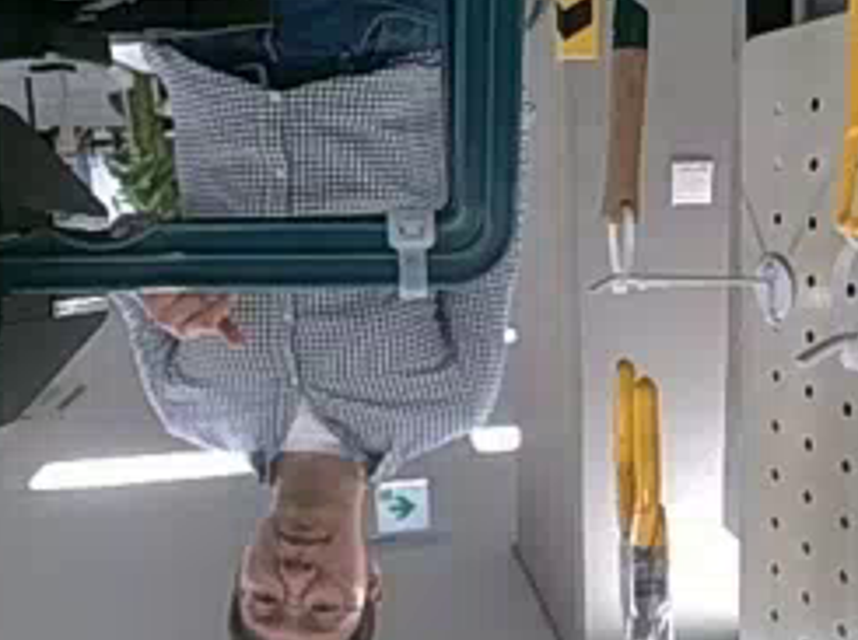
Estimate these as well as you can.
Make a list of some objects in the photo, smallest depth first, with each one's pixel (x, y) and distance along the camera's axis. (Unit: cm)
yellow handled pliers: [639, 407]; 38.9 cm
green exit sign: [404, 508]; 322.1 cm

